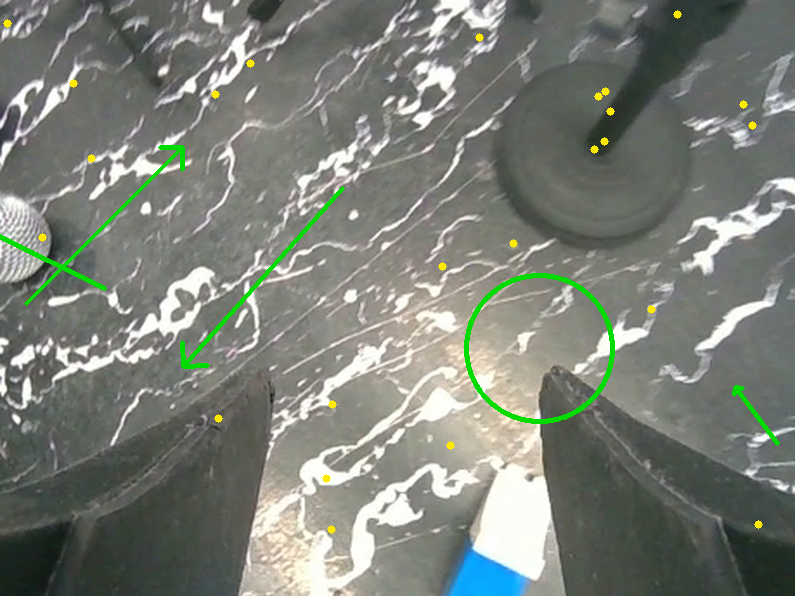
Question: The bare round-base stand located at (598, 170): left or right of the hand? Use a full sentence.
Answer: Relative to the gripper, the bare round-base stand located at (598, 170) is on the right.

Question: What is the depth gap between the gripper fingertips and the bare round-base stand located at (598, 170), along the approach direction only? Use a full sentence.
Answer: The forward offset of the bare round-base stand located at (598, 170) from the gripper's fingertips along the approach axis is 22.4 cm.

